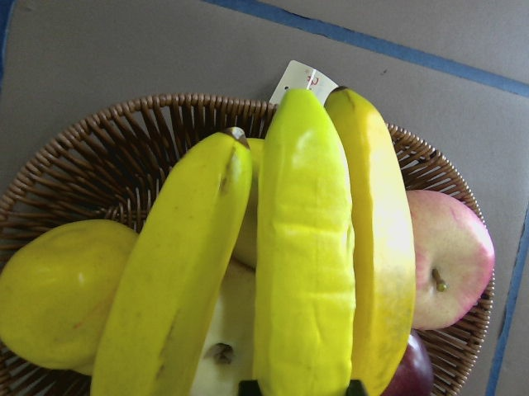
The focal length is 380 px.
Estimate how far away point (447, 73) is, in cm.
28.8
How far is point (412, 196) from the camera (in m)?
0.22
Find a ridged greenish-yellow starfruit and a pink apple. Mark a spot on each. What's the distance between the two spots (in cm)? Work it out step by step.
Ridged greenish-yellow starfruit: at (301, 247), depth ≈ 12.0 cm
Pink apple: at (447, 256), depth ≈ 20.7 cm
Difference across the image ≈ 8.9 cm
Depth difference = 20.7 - 12.0 = 8.7 cm
Straight-line distance = √(difference across the image² + depth difference²) = √(8.9² + 8.7²) = 12.4 cm
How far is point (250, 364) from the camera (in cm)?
18.9
